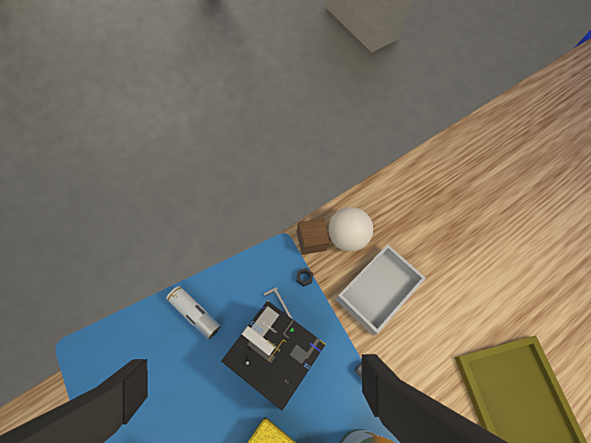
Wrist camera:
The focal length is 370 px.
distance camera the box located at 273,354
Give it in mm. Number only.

380

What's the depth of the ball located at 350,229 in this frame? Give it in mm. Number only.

448

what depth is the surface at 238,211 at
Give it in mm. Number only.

1544

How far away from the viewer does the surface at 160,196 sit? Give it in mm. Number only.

1548

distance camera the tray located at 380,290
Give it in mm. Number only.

473

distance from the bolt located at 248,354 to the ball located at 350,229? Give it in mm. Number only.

183

